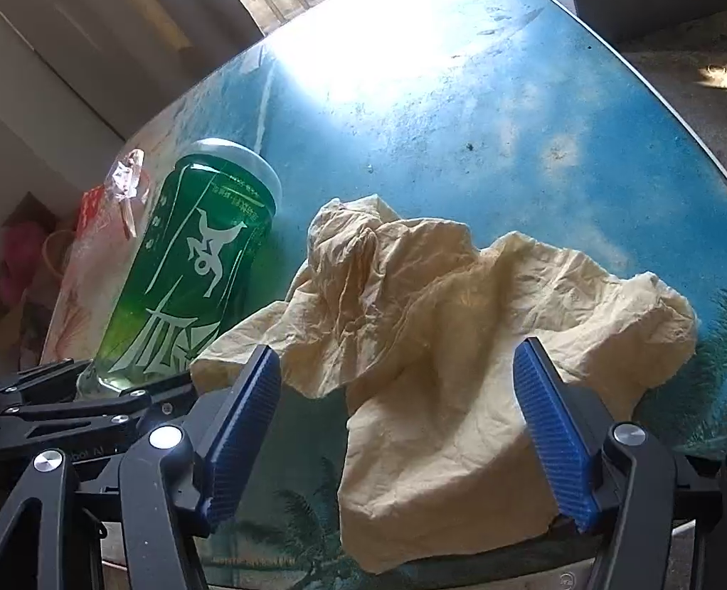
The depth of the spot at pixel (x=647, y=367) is 114 mm.
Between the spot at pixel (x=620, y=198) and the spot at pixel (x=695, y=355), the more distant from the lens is the spot at pixel (x=620, y=198).
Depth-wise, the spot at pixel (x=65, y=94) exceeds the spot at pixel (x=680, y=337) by 976 mm.
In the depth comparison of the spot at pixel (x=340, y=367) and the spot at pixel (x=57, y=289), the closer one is the spot at pixel (x=340, y=367).
